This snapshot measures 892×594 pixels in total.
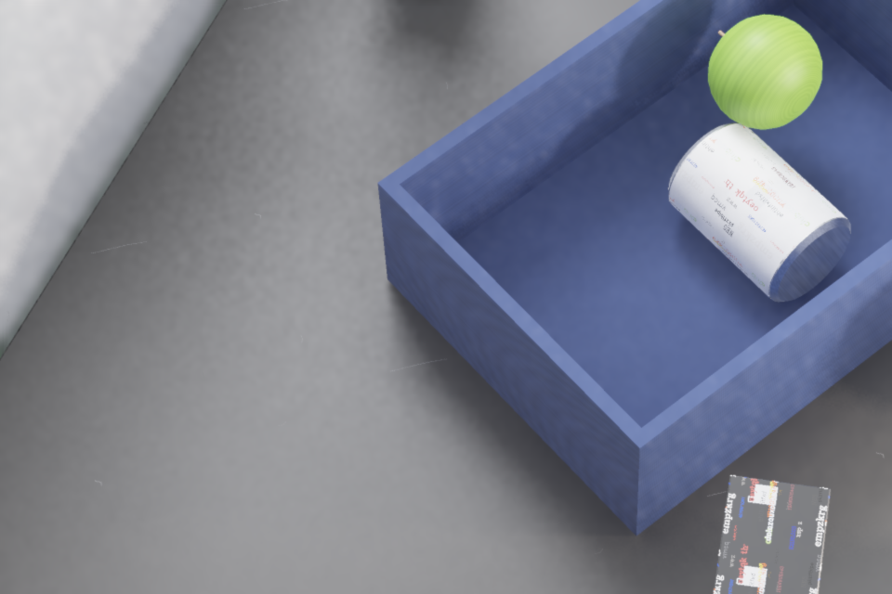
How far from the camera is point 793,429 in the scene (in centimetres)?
197.7

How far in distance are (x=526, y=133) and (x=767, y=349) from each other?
0.828ft

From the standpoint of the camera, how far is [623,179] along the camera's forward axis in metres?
2.083

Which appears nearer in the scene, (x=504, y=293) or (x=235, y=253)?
(x=504, y=293)

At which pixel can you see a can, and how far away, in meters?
(759,212), 1.980 meters

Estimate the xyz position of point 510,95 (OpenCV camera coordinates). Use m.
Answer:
(0.043, -0.135, 1.981)

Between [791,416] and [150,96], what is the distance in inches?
20.42

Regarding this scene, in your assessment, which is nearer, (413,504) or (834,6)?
(413,504)

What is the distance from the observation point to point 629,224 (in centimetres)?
206.3

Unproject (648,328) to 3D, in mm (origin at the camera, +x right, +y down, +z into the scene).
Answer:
(137, 21, 2019)

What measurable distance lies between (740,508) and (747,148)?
0.375 metres

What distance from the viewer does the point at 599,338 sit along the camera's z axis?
2016 mm

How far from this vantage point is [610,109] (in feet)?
6.813

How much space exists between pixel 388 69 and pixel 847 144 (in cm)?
33.3

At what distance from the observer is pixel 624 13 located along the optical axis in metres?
2.013

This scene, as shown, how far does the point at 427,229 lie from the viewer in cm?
192.7

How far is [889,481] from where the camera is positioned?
1.954 meters

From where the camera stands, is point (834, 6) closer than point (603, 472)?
No
